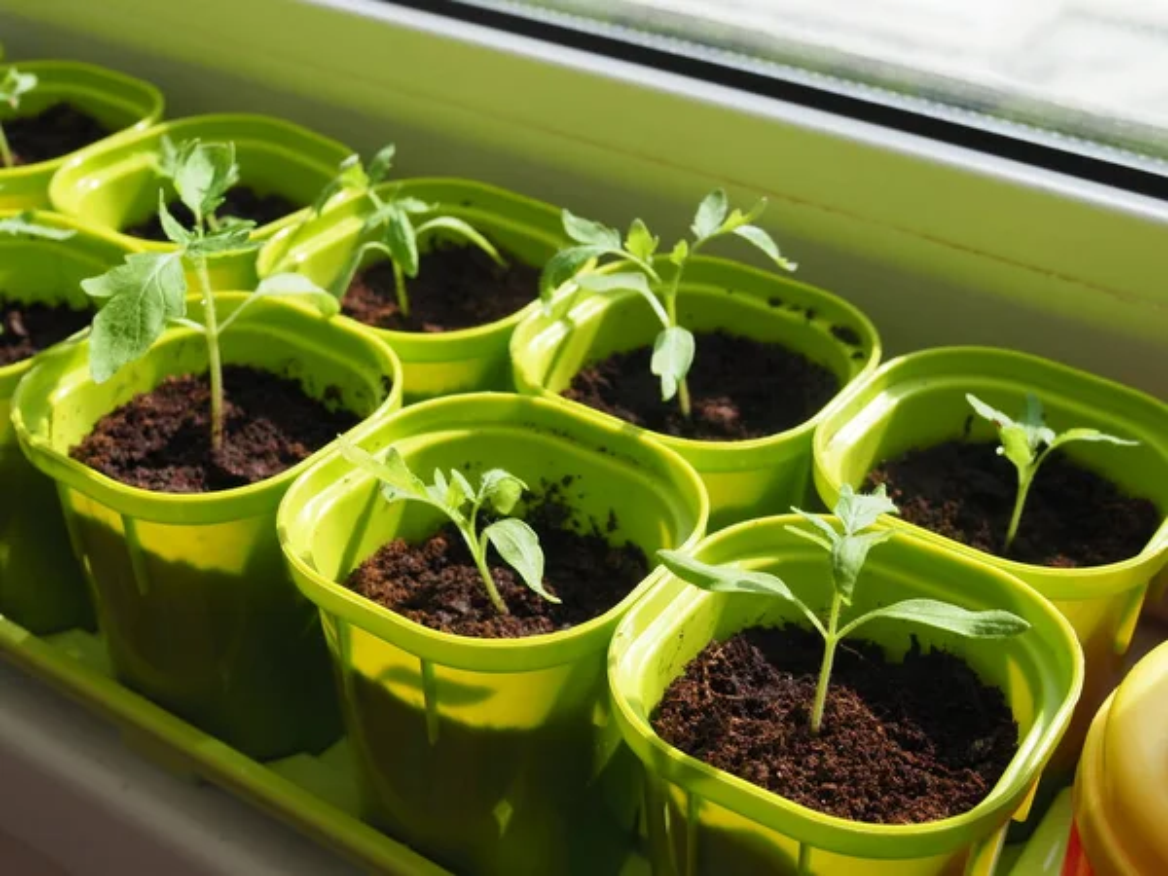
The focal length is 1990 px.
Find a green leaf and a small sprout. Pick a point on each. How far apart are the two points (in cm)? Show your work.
Green leaf: at (949, 620), depth: about 34.4 cm
Small sprout: at (845, 583), depth: about 34.8 cm
Gap in the image plane: about 1.8 cm
Depth gap = 34.8 - 34.4 = 0.4 cm
Straight-line distance = sqrt(gap in the image plane^2 + depth gap^2) = sqrt(1.8^2 + 0.4^2) = 1.8 cm
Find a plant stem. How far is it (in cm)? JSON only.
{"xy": [213, 357], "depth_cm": 42.2}
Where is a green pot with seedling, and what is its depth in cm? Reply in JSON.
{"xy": [205, 501], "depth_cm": 38.6}
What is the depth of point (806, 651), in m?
0.378
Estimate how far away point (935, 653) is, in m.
0.375
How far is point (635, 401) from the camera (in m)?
0.444
